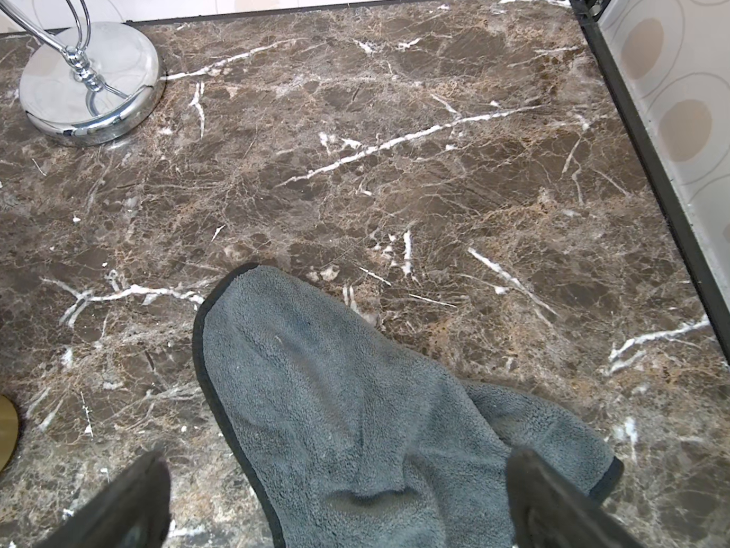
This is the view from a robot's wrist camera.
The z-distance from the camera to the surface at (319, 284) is 30.4 centimetres.
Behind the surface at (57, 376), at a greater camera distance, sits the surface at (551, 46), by 13.9 centimetres.
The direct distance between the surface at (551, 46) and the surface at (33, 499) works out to 61.1 centimetres.
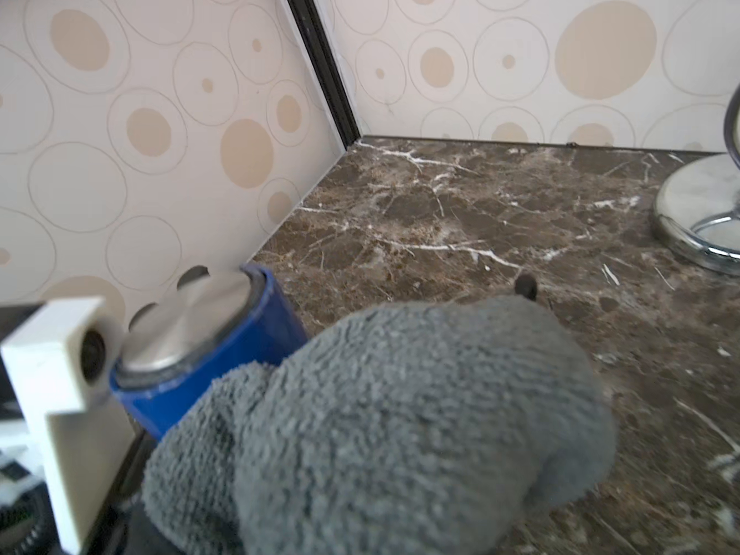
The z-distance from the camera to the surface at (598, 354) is 34.2 centimetres.
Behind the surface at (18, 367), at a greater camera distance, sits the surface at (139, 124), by 37.5 centimetres.
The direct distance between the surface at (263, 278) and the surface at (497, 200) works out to 43.5 centimetres.
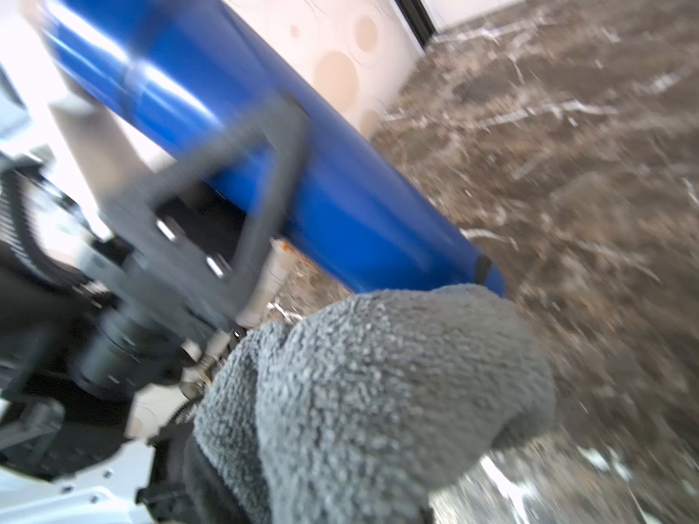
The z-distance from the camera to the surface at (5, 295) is 13.8 centimetres.
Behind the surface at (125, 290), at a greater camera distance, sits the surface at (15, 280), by 2.0 centimetres.
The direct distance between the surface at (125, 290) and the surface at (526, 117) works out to 43.1 centimetres.
